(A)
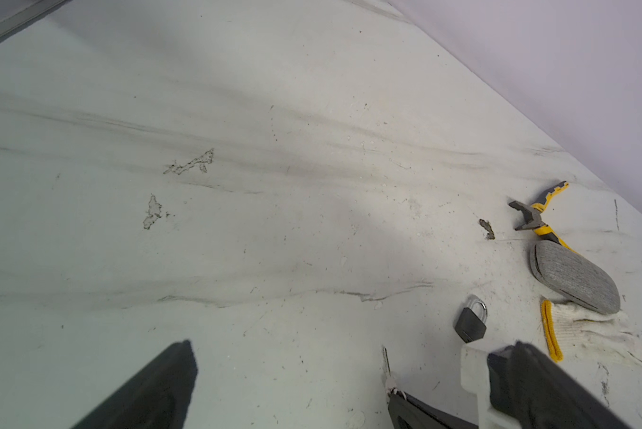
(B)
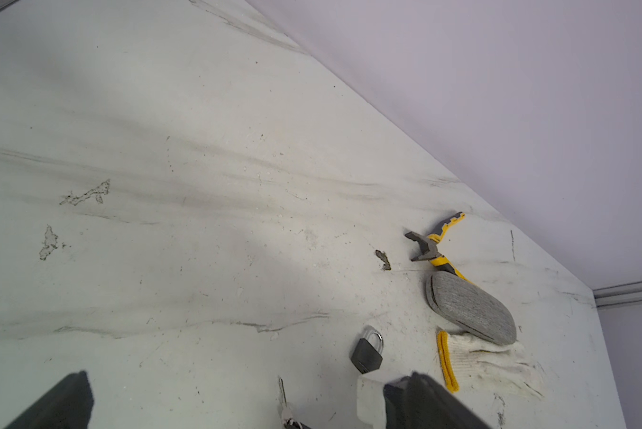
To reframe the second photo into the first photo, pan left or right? left
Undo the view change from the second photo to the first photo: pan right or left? right
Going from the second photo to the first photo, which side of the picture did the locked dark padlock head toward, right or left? right
